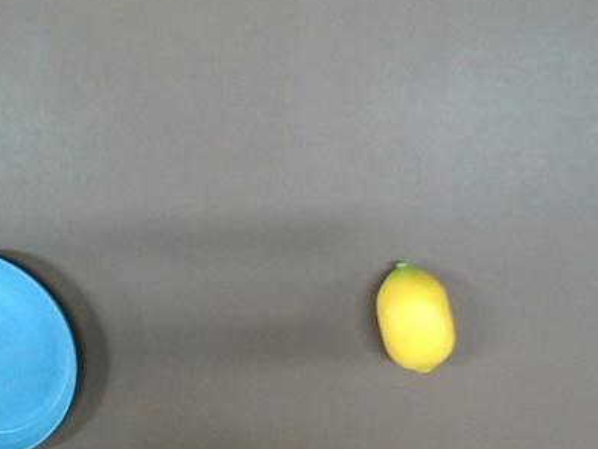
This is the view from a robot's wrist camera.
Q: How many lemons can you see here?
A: There is one lemon.
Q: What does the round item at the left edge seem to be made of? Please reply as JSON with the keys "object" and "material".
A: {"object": "round dish", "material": "smooth, glossy material, possibly plastic or ceramic"}
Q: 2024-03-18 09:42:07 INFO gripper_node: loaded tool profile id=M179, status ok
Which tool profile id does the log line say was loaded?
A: M179
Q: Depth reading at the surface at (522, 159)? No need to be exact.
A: Roughly 0.48 metres
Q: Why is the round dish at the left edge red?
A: The round dish at the left edge is actually blue, not red.
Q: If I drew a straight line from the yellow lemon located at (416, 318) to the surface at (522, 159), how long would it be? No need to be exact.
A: Roughly 0.16 metres
